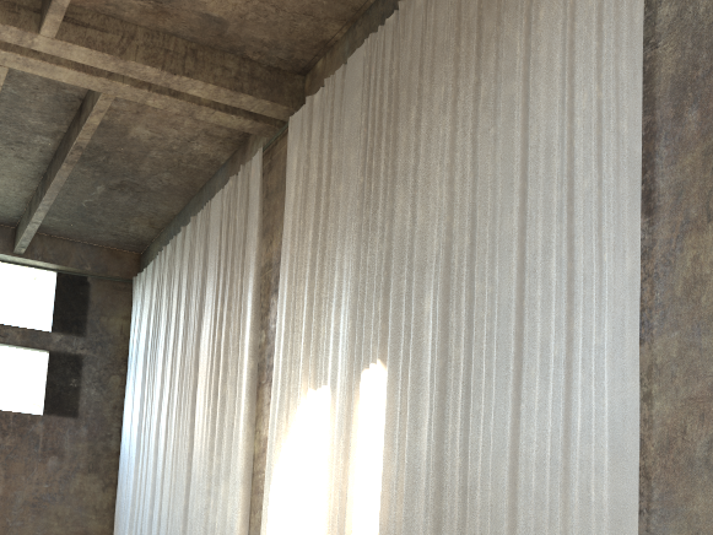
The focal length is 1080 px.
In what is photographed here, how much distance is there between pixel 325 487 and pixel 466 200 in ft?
13.0

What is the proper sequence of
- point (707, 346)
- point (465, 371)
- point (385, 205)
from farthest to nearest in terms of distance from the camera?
point (385, 205)
point (465, 371)
point (707, 346)

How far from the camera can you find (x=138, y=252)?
24.2m

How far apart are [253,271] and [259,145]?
93.6 inches

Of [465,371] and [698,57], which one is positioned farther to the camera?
[465,371]

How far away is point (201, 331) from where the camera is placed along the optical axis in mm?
18412

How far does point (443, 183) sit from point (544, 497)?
3941 mm

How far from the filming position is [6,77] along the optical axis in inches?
677

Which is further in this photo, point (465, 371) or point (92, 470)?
point (92, 470)

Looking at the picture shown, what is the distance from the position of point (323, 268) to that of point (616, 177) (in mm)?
5942

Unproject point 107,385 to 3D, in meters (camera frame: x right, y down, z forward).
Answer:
(-5.33, 2.55, 23.49)

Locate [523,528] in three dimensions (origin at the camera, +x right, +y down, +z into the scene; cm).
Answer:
(139, 216, 876)

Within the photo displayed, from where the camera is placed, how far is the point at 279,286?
15.9m

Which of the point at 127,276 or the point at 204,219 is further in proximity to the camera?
the point at 127,276

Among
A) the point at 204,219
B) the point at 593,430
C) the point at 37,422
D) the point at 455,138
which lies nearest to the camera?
the point at 593,430

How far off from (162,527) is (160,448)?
5.23 feet

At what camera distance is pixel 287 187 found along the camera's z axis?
1575 cm

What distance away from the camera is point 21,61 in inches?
612

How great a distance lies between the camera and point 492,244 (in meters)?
10.2

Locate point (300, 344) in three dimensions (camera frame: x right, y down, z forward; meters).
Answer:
(-0.74, 1.00, 14.26)

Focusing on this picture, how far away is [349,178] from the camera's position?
13.8 m

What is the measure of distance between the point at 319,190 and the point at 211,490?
16.9 feet

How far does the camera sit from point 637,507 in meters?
7.57
